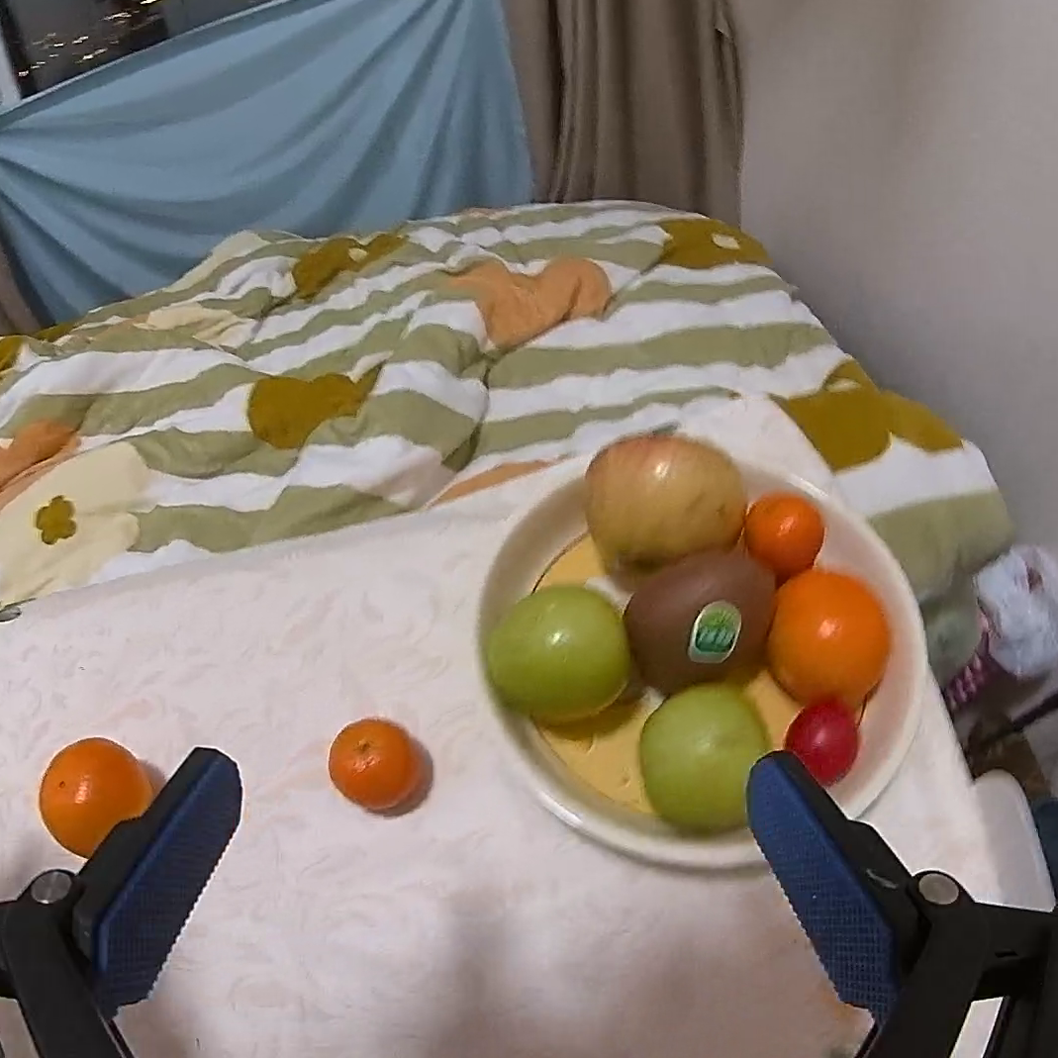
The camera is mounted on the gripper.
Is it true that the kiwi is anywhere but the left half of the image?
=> Yes
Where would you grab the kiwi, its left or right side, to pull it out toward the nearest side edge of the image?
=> Right
